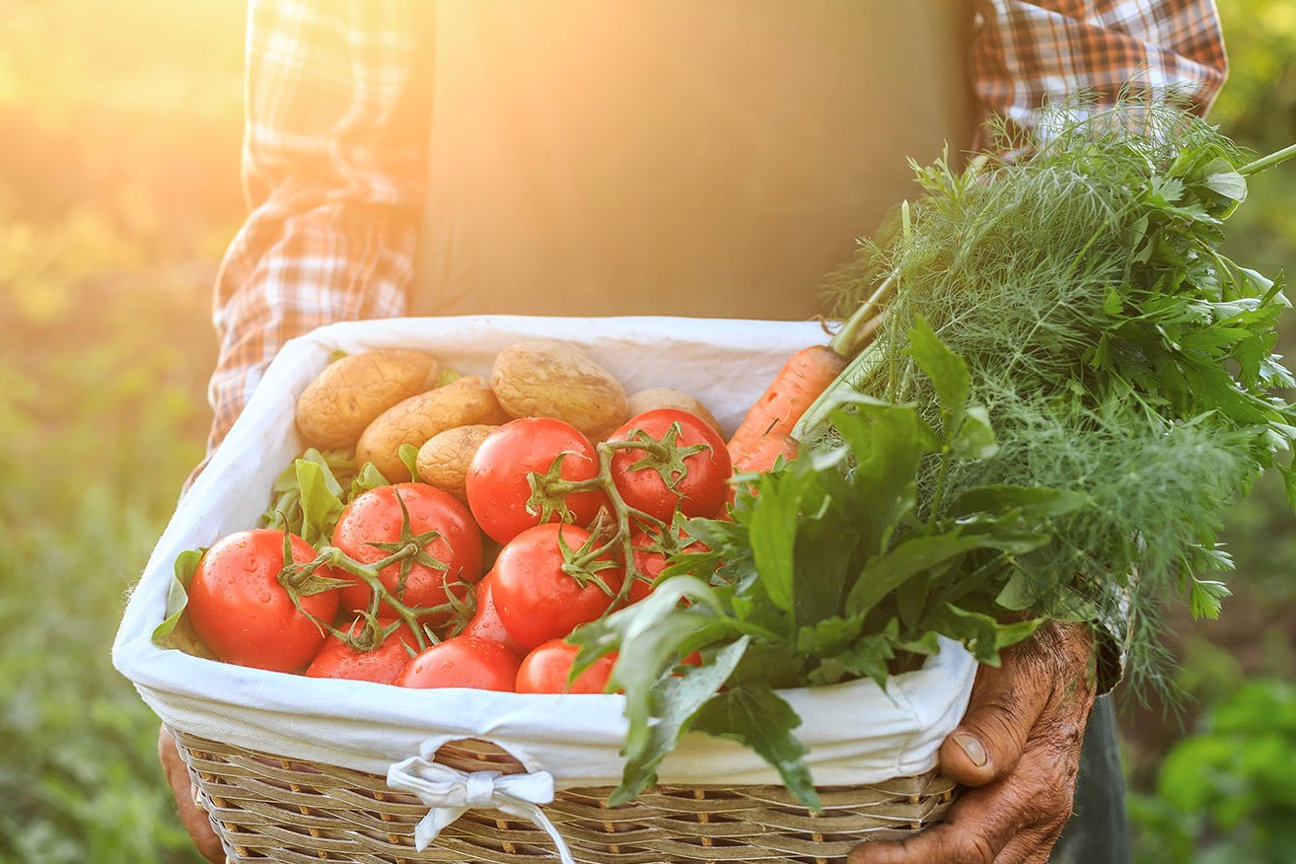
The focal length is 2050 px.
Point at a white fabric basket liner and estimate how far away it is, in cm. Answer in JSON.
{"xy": [469, 712], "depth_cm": 86.8}
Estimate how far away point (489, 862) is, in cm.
93.6
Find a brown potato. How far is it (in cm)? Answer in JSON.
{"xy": [424, 422], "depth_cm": 110.6}
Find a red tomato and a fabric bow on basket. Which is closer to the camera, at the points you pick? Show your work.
Red tomato: at (256, 602), depth ≈ 99.2 cm
Fabric bow on basket: at (481, 795), depth ≈ 86.9 cm
Compare the depths: 86.9 < 99.2
Answer: fabric bow on basket
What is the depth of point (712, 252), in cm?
118.7
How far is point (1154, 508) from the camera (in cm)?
87.1
